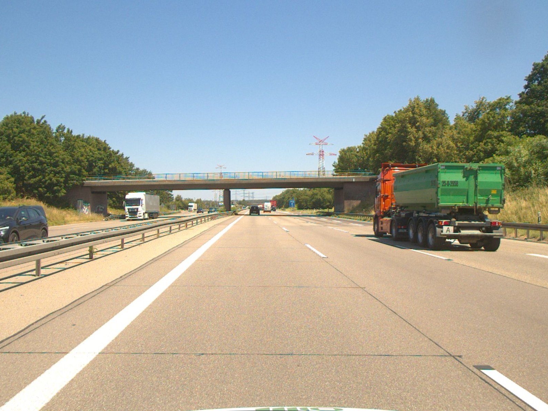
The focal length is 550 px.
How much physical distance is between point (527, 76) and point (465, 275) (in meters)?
70.5

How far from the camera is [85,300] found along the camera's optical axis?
352 inches

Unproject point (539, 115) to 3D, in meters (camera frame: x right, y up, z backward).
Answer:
(34.52, 11.13, -71.98)

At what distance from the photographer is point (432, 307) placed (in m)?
8.63

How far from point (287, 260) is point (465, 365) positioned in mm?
10494

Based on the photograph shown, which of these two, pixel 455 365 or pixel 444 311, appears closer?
pixel 455 365

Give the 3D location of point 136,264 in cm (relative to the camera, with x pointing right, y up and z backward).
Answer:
(-362, -148, -1449)

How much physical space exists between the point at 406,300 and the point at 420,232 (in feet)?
46.9

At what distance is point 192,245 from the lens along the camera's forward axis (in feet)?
70.7

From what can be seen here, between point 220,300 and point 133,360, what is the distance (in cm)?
366

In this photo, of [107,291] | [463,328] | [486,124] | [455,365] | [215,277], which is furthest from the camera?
[486,124]

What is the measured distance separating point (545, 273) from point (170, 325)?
10.1 metres

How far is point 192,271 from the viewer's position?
1298cm

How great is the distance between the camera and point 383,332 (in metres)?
6.91

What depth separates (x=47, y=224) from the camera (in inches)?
853

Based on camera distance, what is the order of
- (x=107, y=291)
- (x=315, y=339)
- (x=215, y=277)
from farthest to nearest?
1. (x=215, y=277)
2. (x=107, y=291)
3. (x=315, y=339)

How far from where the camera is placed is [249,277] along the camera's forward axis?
39.2 ft

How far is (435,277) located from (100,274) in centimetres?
754

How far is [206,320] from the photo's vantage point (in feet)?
24.4

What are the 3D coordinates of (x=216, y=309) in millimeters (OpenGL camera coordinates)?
(-858, -1475, -8260)

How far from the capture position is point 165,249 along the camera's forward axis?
63.1ft

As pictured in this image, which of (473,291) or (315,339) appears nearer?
(315,339)

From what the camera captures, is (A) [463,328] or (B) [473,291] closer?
(A) [463,328]
